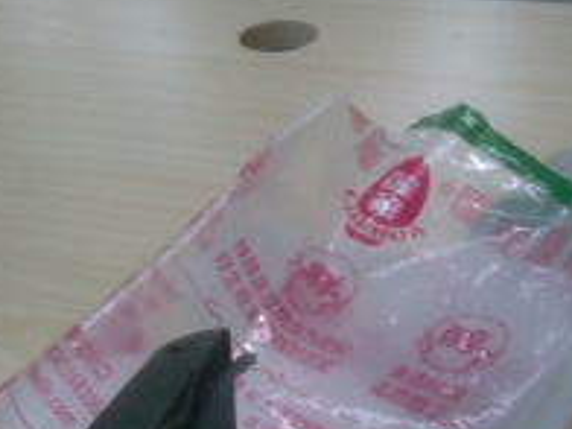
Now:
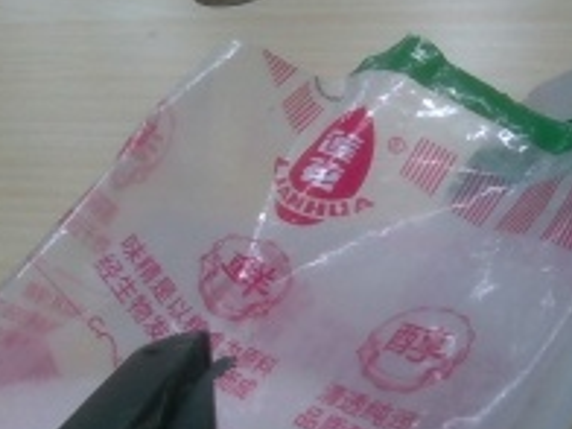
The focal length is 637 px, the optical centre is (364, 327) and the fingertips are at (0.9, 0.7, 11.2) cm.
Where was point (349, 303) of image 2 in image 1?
[406, 307]
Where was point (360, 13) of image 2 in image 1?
[392, 70]
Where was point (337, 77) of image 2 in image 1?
[396, 129]
